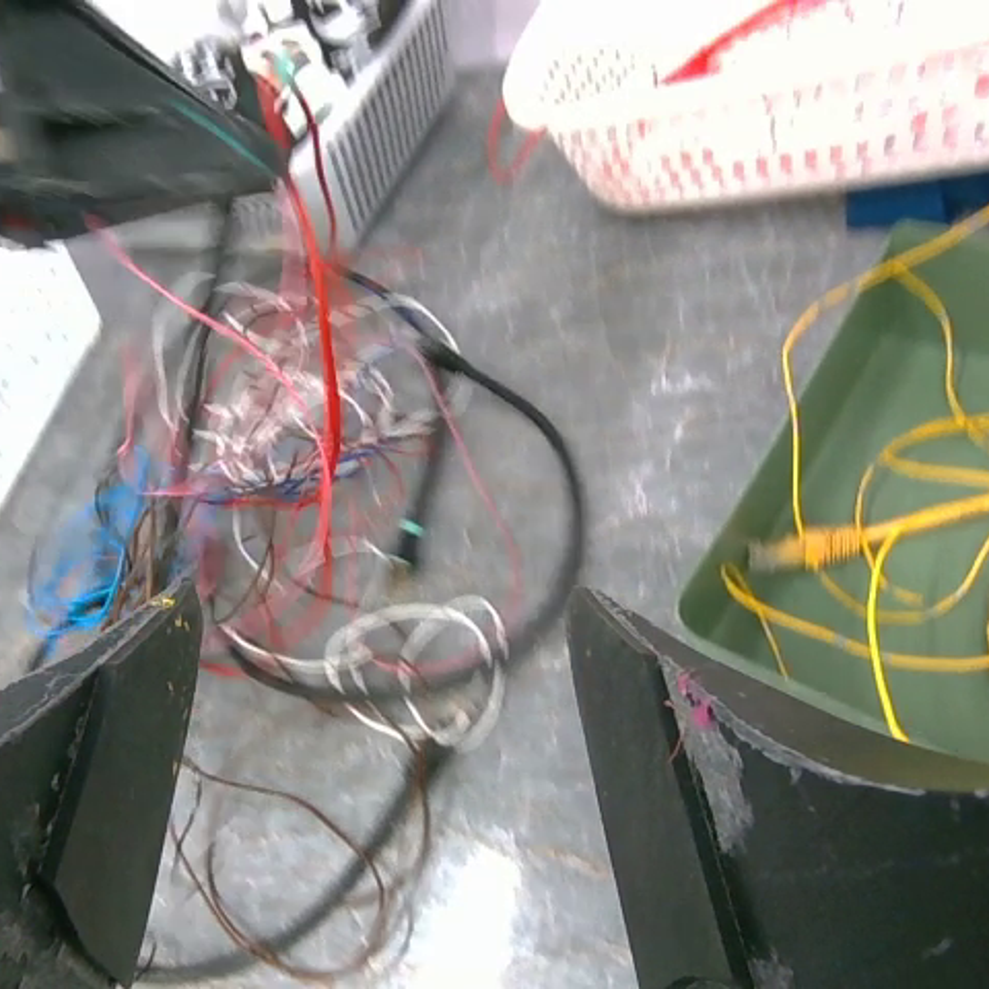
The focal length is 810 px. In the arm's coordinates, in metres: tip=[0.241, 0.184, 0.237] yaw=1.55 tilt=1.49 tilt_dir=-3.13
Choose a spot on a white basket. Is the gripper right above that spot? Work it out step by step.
White basket: pixel (847, 93)
Where the gripper would land: (617, 849)
Error right in the image ≈ 0.164 m
Error up in the image ≈ 0.265 m
Image right, in the arm's axes = (cos(yaw), sin(yaw)) = (cos(1.55), sin(1.55)) = (0.021, 1.000)
Image up, in the arm's axes = (-sin(yaw), cos(yaw)) = (-1.000, 0.021)
Move = error right × image right + error up × image up = 0.164 × (0.021, 1.000) + 0.265 × (-1.000, 0.021) = (-0.262, 0.170) m
Target = tip + move = (0.241, 0.184) + (-0.262, 0.170) = (-0.021, 0.354) m
Distance to move = √((-0.262)² + 0.170²) = 0.312 m
Lined up (within 0.02 m)? 0.312 ≥ 0.02, so no
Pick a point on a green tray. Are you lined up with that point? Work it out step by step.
Green tray: pixel (876, 386)
Where the gripper would land: (617, 849)
Error right in the image ≈ 0.151 m
Error up in the image ≈ 0.183 m
Image right, in the arm's axes = (cos(yaw), sin(yaw)) = (cos(1.55), sin(1.55)) = (0.021, 1.000)
Image up, in the arm's axes = (-sin(yaw), cos(yaw)) = (-1.000, 0.021)
Move = error right × image right + error up × image up = 0.151 × (0.021, 1.000) + 0.183 × (-1.000, 0.021) = (-0.180, 0.155) m
Target = tip + move = (0.241, 0.184) + (-0.180, 0.155) = (0.061, 0.339) m
Distance to move = √((-0.180)² + 0.155²) = 0.238 m
Lined up (within 0.02 m)? 0.238 ≥ 0.02, so no
